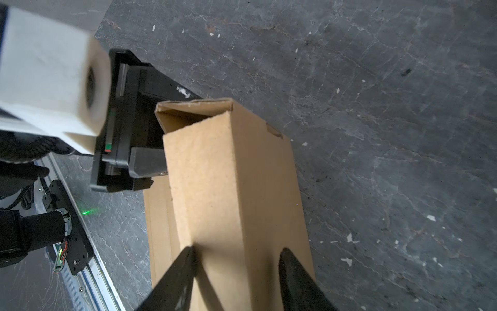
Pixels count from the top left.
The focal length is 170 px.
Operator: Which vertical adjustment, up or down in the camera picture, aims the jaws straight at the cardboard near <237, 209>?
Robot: Up.
